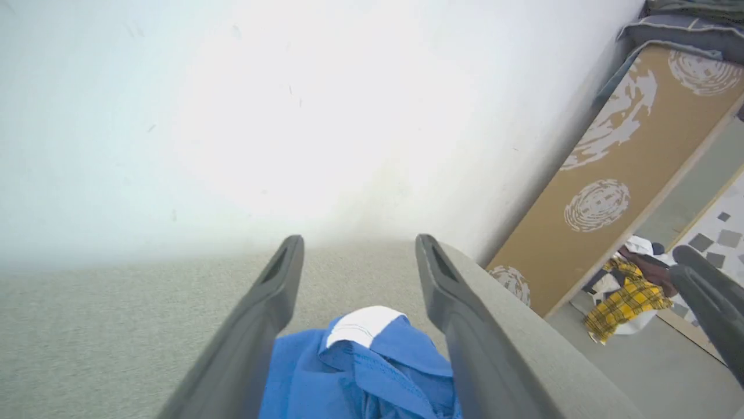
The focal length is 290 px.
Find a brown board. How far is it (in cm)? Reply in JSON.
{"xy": [610, 175], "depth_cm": 82.6}
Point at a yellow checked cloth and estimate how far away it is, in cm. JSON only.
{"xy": [628, 297], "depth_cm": 114.1}
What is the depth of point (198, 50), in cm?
32.1
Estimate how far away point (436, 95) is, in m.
0.545
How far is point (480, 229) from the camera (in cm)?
97.9
